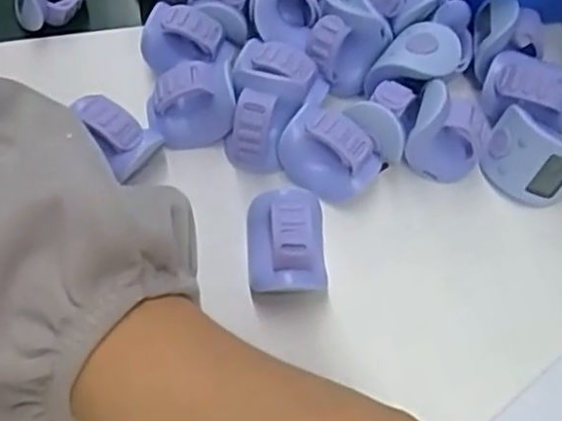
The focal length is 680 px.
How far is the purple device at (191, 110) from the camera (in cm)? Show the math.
Opposite edges: (147, 104), (235, 104)
Physical span ~ 3.8 cm
Apparent span = 235 - 147 = 88 px
Depth = focal length * physical span / apparent span = 680 * 3.8 / 88 = 29.4 cm
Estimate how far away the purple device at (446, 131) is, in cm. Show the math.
Opposite edges: (464, 97), (434, 180)
Physical span ~ 3.6 cm
Apparent span = sqrt((464 - 434)**2 + (180 - 97)**2) = 88 px
Depth = focal length * physical span / apparent span = 680 * 3.6 / 88 = 27.8 cm
